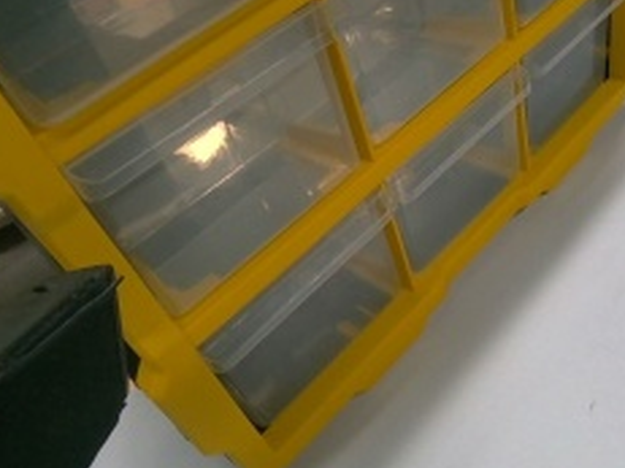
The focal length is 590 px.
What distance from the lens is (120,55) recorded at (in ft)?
0.61

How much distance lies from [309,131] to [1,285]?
1658 millimetres

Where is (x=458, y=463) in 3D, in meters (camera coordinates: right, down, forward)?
(0.072, 0.114, 0.283)

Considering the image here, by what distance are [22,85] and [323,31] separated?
11.1 cm

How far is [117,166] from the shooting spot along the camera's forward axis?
19.2 cm

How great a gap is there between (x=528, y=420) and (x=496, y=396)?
0.02 m

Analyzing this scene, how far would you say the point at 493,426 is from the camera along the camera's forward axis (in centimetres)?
29.1

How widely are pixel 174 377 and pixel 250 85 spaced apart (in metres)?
0.12

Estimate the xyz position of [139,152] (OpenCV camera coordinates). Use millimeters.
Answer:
(-56, -26, 196)

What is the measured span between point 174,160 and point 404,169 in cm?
12.4

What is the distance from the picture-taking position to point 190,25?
0.20 metres

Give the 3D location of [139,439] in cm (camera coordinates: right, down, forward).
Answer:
(-10.4, 12.4, 35.7)

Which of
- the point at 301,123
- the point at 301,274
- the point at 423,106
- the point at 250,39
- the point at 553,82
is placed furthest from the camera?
the point at 553,82

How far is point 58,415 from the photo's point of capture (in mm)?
73

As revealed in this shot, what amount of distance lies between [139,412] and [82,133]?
23.8cm

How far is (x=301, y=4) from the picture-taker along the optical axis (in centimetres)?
22.2

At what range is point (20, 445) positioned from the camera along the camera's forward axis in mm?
66

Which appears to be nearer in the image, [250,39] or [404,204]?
[250,39]

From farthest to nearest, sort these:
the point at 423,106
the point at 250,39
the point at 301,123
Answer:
1. the point at 423,106
2. the point at 301,123
3. the point at 250,39

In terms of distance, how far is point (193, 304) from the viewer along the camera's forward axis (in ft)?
0.79

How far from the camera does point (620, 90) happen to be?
419 mm

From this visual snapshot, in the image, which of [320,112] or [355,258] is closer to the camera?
[320,112]

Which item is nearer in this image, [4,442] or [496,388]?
[4,442]
